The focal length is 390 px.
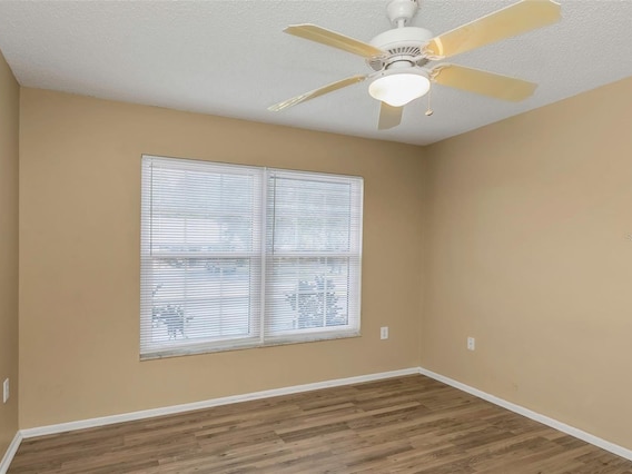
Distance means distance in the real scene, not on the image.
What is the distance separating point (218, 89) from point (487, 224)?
2.50 metres

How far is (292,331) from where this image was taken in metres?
3.58

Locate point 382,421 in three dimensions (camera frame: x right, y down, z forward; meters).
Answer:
(0.50, 1.41, 3.01)

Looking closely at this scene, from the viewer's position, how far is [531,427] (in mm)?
2935

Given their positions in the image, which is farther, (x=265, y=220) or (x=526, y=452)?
(x=265, y=220)

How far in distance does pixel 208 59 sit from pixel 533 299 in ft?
9.51

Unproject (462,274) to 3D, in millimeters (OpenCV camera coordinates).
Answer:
(1379, 353, 3740)

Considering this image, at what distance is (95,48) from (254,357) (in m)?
2.51

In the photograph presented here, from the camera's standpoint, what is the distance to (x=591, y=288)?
8.93ft

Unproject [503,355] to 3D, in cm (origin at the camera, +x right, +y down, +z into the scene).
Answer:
(157, 99, 333)

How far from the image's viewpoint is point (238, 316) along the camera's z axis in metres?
3.35

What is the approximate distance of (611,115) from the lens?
2.61 m

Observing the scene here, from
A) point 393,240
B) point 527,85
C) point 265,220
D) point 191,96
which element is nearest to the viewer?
point 527,85

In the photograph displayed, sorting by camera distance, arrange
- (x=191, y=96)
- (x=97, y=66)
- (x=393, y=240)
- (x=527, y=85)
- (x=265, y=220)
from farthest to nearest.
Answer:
(x=393, y=240)
(x=265, y=220)
(x=191, y=96)
(x=97, y=66)
(x=527, y=85)

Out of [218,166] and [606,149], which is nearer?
[606,149]

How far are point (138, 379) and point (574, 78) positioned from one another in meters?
3.67

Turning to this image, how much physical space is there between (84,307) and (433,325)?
10.3 feet

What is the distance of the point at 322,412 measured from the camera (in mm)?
3140

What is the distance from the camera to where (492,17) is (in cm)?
125

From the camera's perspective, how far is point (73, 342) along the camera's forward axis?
9.11 ft

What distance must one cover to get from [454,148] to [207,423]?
3249 mm

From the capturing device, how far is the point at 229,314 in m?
3.31

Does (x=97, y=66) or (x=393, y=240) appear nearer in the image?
(x=97, y=66)
